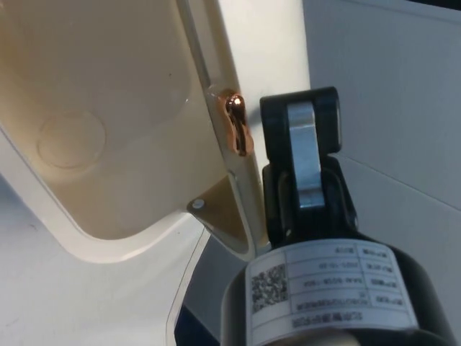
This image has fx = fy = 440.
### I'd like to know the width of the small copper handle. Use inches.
0.5 inches

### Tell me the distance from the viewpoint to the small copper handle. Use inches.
9.6 inches

